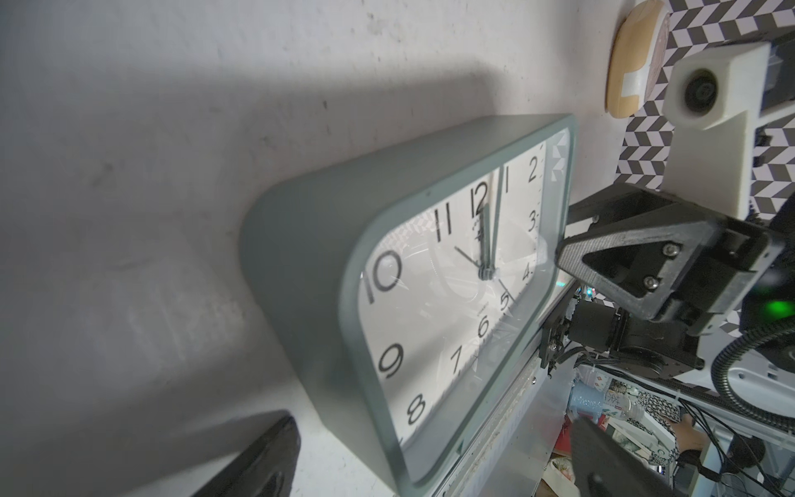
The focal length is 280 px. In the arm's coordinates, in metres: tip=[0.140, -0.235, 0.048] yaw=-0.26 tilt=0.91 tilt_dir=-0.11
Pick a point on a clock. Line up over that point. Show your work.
Clock: at (437, 245)
Going straight down, the gripper lands at: (353, 374)
Gap right in the picture ≈ 0.015 m
Gap up in the picture ≈ 0.053 m
Picture right, in the arm's axes = (cos(yaw), sin(yaw)) = (cos(-0.26), sin(-0.26)) = (0.966, -0.257)
Picture up, in the arm's axes = (-sin(yaw), cos(yaw)) = (0.257, 0.966)
Move = gap right · picture right + gap up · picture up = 0.015 · (0.966, -0.257) + 0.053 · (0.257, 0.966) = (0.028, 0.047) m
New position = tip + move = (0.140, -0.235) + (0.028, 0.047) = (0.168, -0.188) m
Length of the move = √(0.028² + 0.047²) = 0.055 m
Lined up before the move (within 0.02 m)? 0.055 ≥ 0.02, so no
